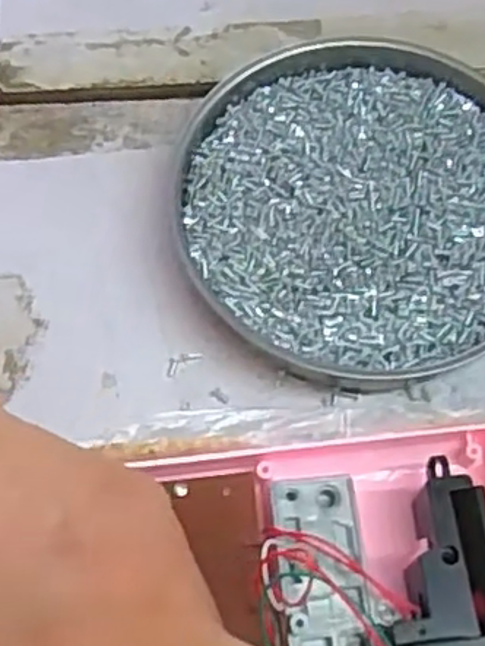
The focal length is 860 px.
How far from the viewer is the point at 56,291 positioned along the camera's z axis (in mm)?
311

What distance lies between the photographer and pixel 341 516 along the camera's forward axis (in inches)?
9.46

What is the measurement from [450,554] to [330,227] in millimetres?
130

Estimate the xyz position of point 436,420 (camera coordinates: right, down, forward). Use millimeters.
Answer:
(56, 28, 251)

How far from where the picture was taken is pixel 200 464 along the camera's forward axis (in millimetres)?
245

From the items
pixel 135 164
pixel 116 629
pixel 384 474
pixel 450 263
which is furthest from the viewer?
pixel 135 164

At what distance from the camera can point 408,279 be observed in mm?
301

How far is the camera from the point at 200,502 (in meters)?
0.244

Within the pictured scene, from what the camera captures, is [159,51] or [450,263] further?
[159,51]

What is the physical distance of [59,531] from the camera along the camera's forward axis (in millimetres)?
180

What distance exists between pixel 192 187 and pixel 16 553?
168mm

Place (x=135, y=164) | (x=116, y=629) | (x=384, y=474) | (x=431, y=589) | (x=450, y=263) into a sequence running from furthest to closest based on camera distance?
(x=135, y=164)
(x=450, y=263)
(x=384, y=474)
(x=431, y=589)
(x=116, y=629)

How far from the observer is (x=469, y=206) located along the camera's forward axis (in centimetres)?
30.9

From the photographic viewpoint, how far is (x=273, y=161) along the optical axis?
314 mm

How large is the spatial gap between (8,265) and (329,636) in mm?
172

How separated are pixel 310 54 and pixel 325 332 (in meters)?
0.115

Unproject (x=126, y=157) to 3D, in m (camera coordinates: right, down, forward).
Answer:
(-0.045, -0.065, 0.336)

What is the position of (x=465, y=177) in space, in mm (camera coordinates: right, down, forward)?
(82, -54, 313)

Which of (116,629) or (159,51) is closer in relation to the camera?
(116,629)

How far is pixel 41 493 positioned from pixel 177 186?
0.156 meters

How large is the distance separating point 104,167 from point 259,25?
0.090m

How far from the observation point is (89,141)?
34.0cm

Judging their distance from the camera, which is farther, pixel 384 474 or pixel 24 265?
pixel 24 265
